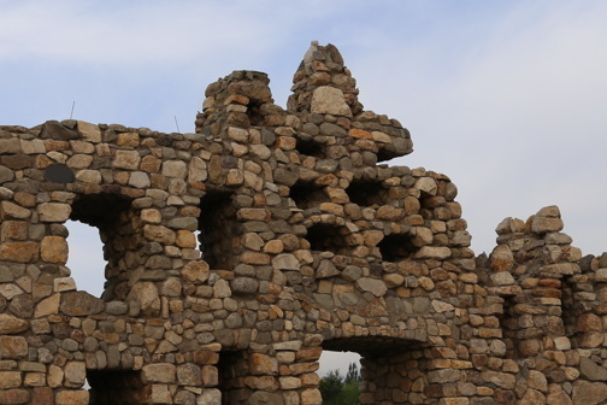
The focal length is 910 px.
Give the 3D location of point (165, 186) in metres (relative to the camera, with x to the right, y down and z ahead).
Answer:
(-2.24, -0.26, 14.84)

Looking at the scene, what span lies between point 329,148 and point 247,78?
6.58 feet

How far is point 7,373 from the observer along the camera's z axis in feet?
42.6

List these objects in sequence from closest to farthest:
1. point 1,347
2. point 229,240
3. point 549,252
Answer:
point 1,347
point 229,240
point 549,252

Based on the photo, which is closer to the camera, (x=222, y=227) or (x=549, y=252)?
(x=222, y=227)

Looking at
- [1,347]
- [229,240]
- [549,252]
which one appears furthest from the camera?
[549,252]

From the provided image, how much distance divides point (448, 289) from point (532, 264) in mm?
2657

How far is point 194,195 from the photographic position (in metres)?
15.0

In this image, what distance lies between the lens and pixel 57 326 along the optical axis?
44.3ft

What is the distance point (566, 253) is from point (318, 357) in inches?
259

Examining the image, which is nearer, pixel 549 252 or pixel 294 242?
pixel 294 242

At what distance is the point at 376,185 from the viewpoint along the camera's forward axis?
1773 cm

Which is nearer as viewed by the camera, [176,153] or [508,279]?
[176,153]

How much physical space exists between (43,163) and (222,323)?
3.74 meters

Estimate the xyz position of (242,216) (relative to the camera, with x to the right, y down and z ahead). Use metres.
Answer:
(-1.03, 0.24, 15.49)

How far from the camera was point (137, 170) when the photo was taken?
48.1ft

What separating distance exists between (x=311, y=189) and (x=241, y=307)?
9.83ft

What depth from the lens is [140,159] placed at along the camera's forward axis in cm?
1471

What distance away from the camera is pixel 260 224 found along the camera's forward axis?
15.6m

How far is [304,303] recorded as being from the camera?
15.6 meters

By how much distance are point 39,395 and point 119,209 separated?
11.5 feet

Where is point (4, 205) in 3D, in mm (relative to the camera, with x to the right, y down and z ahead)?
(-4424, 51, 13576)

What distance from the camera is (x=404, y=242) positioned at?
1777 cm
